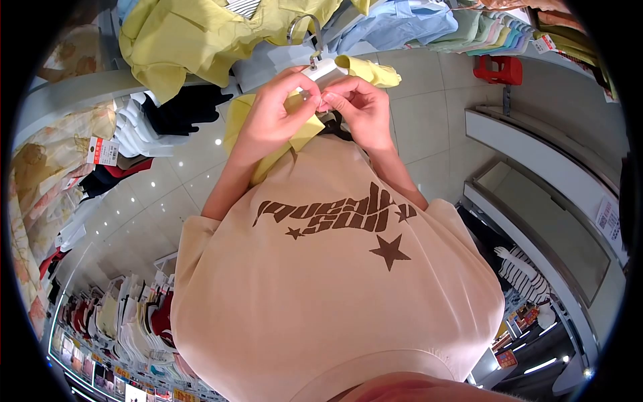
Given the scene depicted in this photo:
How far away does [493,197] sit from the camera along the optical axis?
5.831 ft

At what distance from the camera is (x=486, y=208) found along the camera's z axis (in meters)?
1.90

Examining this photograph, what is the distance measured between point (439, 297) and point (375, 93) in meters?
0.27

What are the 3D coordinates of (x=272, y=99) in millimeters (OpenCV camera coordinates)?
(-62, -131, 227)

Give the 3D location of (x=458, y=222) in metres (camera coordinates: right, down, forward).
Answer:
(0.267, 0.035, 0.340)

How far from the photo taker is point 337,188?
0.958 feet

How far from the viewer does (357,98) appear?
29.1cm

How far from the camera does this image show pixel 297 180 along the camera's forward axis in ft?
1.02

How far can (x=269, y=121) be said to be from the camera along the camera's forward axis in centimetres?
23.8

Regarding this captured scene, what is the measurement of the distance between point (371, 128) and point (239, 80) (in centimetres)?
122.4

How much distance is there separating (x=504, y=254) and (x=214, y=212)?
2.38 meters

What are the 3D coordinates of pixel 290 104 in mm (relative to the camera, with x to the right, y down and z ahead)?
(-47, -146, 270)

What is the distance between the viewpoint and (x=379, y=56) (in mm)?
1210

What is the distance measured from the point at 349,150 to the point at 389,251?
0.18 meters

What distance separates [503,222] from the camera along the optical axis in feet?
5.27

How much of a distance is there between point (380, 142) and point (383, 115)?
0.137 feet

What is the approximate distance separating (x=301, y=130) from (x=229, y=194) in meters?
0.16

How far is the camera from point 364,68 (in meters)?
0.31
